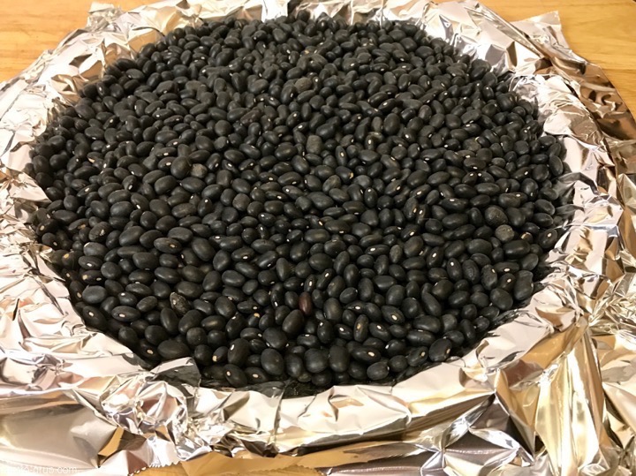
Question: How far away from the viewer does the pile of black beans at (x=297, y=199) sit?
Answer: 313 mm

